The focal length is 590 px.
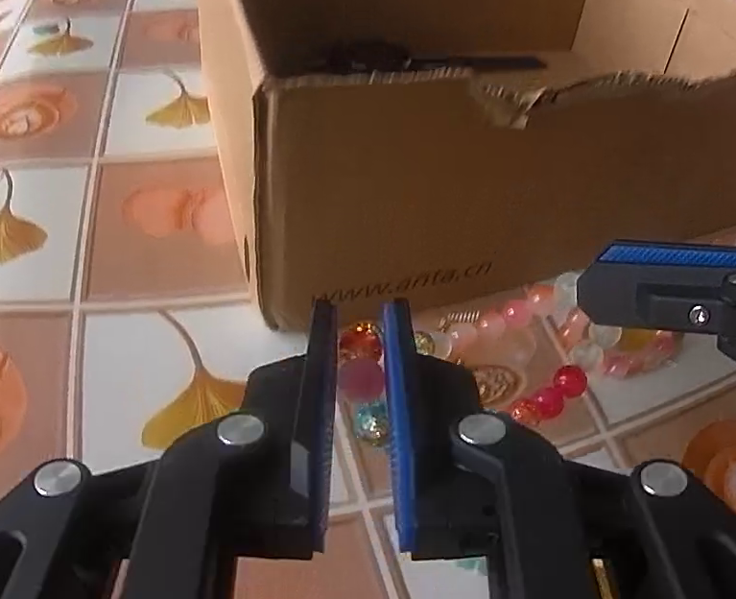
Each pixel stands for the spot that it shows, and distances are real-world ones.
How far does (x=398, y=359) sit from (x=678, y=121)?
7.04 inches

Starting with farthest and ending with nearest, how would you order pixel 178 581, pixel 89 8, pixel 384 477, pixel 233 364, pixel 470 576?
1. pixel 89 8
2. pixel 233 364
3. pixel 384 477
4. pixel 470 576
5. pixel 178 581

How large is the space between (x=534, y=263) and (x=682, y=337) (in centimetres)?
8.3

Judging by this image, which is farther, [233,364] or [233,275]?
[233,275]

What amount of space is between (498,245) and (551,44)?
0.277 meters

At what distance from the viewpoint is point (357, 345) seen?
0.233 metres

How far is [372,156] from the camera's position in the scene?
6.69 inches

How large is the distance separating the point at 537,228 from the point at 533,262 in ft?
0.076

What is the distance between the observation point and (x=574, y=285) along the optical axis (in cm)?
26.5

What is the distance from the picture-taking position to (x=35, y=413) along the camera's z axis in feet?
0.626

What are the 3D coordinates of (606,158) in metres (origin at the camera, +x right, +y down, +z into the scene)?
(0.092, -0.051, 0.208)

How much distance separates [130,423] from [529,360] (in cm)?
15.6

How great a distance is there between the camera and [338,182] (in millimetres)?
174

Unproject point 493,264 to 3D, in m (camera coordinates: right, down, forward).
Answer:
(0.051, -0.014, 0.238)

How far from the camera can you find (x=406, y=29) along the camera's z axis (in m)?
0.369

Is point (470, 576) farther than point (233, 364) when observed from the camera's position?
No

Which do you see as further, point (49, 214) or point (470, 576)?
point (49, 214)

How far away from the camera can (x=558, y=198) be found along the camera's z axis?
0.217 meters

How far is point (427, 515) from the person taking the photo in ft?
0.239

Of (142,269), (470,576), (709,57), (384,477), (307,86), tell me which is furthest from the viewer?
(709,57)

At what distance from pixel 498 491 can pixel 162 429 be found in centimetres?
15.6

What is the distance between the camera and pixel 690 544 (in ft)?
0.190

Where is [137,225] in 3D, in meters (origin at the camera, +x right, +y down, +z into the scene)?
(-0.107, -0.032, 0.259)
